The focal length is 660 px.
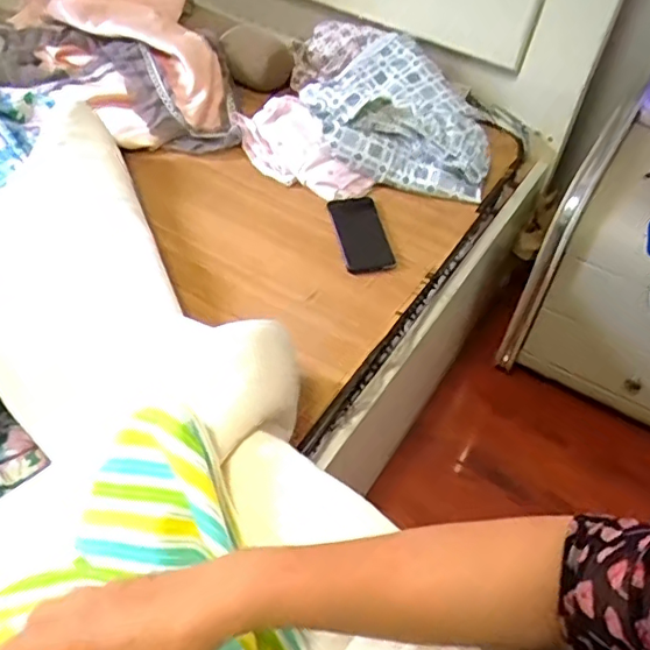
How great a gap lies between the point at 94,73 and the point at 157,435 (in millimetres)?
858

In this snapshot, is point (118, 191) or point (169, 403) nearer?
point (169, 403)

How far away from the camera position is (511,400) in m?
1.358

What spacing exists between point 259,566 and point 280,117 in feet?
2.871

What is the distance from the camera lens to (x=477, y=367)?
4.496 ft

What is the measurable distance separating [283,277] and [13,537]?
0.473 metres

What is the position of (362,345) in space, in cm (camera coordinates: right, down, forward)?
(4.9, 2.6, 85.2)

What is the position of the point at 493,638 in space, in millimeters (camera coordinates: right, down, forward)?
(98, 182, 382)

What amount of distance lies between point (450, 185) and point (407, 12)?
2.331 ft

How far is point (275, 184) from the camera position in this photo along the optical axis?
41.57 inches

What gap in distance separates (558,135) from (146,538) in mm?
983

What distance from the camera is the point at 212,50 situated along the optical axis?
3.731ft

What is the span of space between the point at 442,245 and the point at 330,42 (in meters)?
0.487

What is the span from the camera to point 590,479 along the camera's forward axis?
1.182 m

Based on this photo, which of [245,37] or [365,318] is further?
[245,37]

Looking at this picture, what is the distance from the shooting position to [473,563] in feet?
1.231

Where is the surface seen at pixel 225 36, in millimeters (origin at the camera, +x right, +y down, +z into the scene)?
(-174, -503, 1147)

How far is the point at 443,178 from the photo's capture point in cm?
105.9

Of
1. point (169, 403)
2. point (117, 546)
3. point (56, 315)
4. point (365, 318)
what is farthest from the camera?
point (365, 318)

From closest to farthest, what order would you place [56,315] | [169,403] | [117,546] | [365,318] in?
1. [117,546]
2. [169,403]
3. [56,315]
4. [365,318]

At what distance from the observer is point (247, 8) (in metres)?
1.322

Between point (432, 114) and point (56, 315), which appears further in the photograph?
point (432, 114)

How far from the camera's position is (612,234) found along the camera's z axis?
45.21 inches
